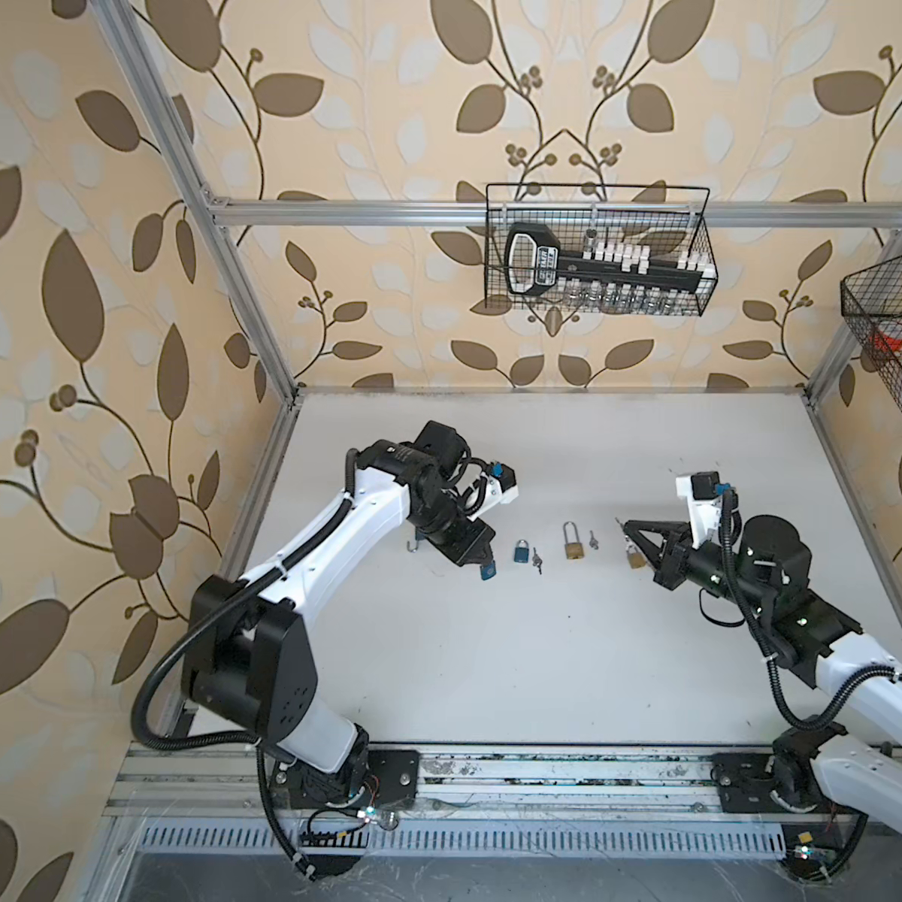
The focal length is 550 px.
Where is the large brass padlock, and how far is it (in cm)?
(574, 549), 97.3 cm
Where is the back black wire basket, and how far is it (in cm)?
(649, 251), 83.0 cm
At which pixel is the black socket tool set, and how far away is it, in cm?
(605, 276), 85.4 cm
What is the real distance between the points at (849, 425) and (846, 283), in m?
0.433
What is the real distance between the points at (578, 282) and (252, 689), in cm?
70.8
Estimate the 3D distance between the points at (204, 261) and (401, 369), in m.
0.414
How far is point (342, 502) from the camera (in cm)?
53.3
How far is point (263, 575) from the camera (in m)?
0.470
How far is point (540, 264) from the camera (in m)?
0.863
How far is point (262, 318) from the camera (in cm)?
111.7
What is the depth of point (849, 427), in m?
1.176
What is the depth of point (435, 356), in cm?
120.4
